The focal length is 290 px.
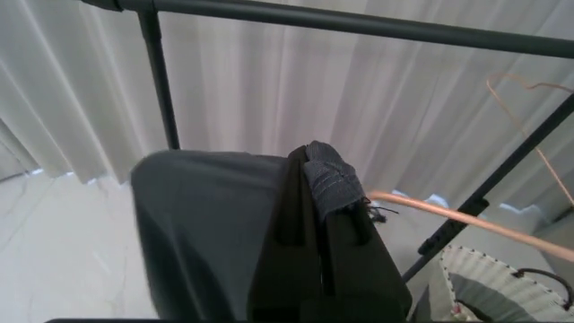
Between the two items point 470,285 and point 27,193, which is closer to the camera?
point 470,285

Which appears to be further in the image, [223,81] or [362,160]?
[362,160]

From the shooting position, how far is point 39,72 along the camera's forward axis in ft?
3.439

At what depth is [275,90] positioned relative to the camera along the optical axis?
112.9 centimetres

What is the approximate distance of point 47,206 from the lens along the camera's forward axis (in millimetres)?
1349

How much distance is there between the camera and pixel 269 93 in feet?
3.774

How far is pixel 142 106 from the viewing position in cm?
119.5

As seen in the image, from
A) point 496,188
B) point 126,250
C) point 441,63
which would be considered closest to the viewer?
point 441,63

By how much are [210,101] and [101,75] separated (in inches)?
16.06

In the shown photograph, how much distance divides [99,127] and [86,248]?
526 millimetres

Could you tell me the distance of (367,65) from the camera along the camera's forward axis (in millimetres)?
1049

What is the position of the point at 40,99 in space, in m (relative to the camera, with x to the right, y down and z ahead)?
(-0.947, -0.247, 1.114)

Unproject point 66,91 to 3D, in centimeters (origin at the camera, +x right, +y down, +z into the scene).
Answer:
(-84.2, -27.7, 110.9)

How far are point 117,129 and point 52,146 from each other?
1.110 ft

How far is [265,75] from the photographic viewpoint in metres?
1.092

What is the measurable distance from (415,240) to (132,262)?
132.8 cm

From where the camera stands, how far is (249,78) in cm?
109.8

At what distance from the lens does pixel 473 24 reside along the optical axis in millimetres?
917

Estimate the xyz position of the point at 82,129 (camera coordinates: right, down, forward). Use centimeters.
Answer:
(-88.9, -14.5, 126.0)

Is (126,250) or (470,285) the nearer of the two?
(470,285)

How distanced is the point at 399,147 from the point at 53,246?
5.151ft

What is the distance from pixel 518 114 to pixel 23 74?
6.219ft

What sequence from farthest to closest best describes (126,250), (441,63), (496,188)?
1. (496,188)
2. (126,250)
3. (441,63)
